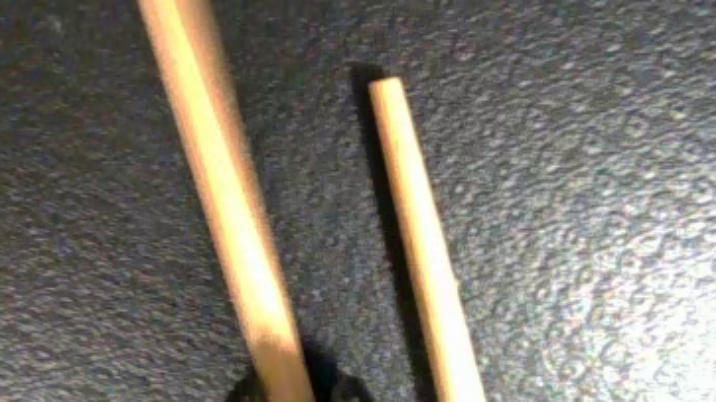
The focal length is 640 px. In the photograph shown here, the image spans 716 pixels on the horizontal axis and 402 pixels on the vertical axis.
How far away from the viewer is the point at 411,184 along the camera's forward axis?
9.0 centimetres

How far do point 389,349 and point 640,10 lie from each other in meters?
0.061

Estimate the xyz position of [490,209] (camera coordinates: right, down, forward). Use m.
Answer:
(0.019, 0.001, 0.096)

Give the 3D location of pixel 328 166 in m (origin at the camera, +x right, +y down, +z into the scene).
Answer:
(-0.004, -0.005, 0.093)

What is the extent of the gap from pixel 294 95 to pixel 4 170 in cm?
4.3

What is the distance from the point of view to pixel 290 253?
0.308 feet

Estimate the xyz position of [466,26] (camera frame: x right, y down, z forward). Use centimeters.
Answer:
(1.5, -2.5, 9.2)

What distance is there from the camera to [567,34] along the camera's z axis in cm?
9.4

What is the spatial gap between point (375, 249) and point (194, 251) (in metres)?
0.027

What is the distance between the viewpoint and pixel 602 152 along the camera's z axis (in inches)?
3.81

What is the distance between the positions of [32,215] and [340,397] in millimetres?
51

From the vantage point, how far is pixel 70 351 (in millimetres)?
93

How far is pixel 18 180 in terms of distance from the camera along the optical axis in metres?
0.088

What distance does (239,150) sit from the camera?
0.088 meters

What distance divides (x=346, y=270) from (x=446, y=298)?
0.049 feet

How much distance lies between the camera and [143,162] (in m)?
0.090

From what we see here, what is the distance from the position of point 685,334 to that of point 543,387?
2.3 centimetres

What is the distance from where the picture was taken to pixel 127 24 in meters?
0.086
